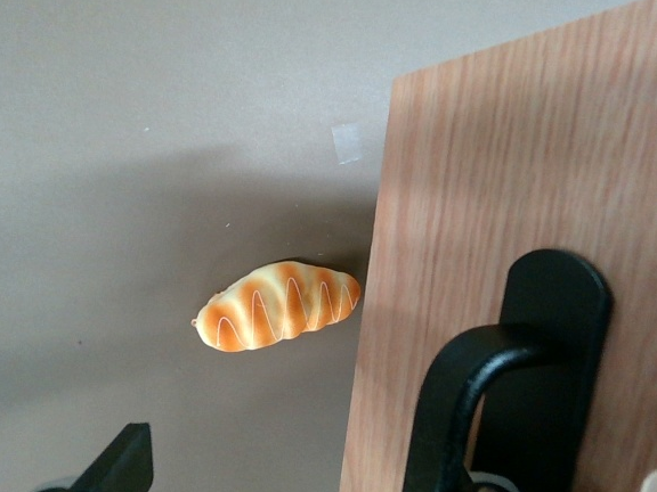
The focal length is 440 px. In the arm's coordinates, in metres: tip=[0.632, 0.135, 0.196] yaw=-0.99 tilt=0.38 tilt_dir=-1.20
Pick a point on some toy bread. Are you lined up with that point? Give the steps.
Toy bread: at (283, 300)
Going straight down, the gripper lands at: (199, 275)
Offset right in the image ≈ 0.054 m
Offset up in the image ≈ -0.014 m
Image right, in the arm's axes = (cos(yaw), sin(yaw)) = (cos(-0.99), sin(-0.99)) = (0.549, -0.836)
Image up, in the arm's axes = (-sin(yaw), cos(yaw)) = (0.836, 0.549)
Move = offset right · image right + offset up · image up = 0.054 · (0.549, -0.836) + (-0.014) · (0.836, 0.549) = (0.018, -0.053) m
Goal = tip + move = (0.632, 0.135) + (0.018, -0.053) = (0.650, 0.082) m
Distance to move = √(0.018² + (-0.053)²) = 0.056 m
Lined up (within 0.02 m)? 0.056 ≥ 0.02, so no
